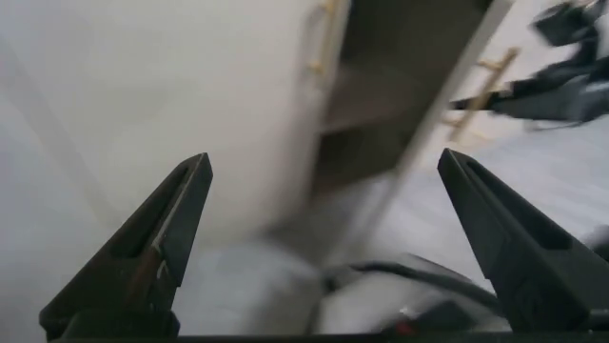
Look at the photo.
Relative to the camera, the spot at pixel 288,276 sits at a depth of 84.2 cm.
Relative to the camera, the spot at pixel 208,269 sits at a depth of 82.2 cm.
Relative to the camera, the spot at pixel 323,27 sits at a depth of 41.3 cm.
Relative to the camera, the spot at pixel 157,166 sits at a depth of 45.8 cm.
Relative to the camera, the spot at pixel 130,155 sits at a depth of 41.9 cm.
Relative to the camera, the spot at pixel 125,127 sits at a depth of 38.2 cm.
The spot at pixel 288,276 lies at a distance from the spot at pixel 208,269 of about 21.4 cm.
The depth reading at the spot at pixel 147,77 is 34.9 cm.
